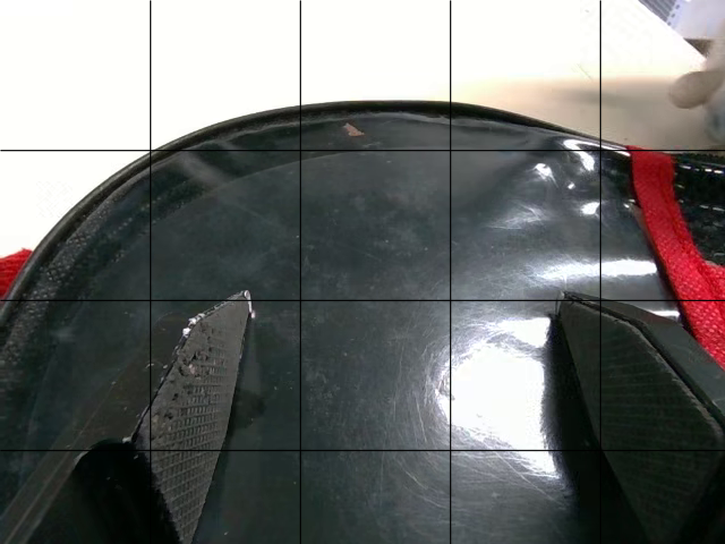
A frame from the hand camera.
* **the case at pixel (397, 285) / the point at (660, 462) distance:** 63 millimeters
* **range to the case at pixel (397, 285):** 111 millimeters
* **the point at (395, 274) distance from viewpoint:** 112 millimeters
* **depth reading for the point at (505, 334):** 103 millimeters
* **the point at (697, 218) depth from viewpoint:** 125 millimeters
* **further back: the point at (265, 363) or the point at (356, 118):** The point at (356, 118)
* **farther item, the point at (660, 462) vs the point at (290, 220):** The point at (290, 220)
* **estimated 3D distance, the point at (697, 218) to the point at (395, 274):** 89 millimeters
